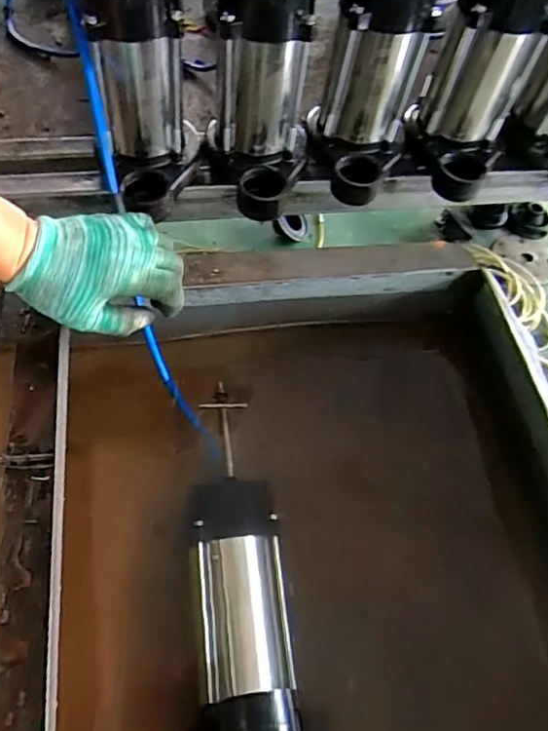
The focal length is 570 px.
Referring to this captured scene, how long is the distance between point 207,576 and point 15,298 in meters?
0.320

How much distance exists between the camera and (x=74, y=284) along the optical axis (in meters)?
0.442

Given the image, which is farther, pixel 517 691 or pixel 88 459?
pixel 517 691

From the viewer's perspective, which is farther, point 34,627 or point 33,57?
point 33,57

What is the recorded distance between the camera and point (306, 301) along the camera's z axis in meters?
0.623

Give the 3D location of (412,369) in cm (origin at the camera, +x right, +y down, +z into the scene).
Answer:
(17.2, 0.4, 72.0)

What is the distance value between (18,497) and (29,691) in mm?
131

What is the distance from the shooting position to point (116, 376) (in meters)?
0.637

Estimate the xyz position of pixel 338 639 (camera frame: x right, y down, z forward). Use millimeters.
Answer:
(83, 358, 790)

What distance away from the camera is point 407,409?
75.2 centimetres

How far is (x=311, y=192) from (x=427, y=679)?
0.619 meters

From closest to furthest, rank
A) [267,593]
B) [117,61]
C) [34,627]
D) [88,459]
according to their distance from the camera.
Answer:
[34,627]
[117,61]
[267,593]
[88,459]

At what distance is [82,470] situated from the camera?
0.628 metres

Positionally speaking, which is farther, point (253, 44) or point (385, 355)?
point (385, 355)

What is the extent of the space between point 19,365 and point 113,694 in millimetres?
319

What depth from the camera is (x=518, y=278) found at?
5.451ft

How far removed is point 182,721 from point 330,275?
447mm

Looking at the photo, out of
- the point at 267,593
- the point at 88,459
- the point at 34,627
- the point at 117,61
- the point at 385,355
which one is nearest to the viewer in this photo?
the point at 34,627

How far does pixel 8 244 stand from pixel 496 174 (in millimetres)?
590

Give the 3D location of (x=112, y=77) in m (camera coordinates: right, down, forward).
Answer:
(-0.155, -0.277, 0.518)

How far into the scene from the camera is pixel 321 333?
68.9 cm

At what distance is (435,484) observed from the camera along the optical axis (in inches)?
30.62

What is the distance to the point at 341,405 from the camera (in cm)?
75.9
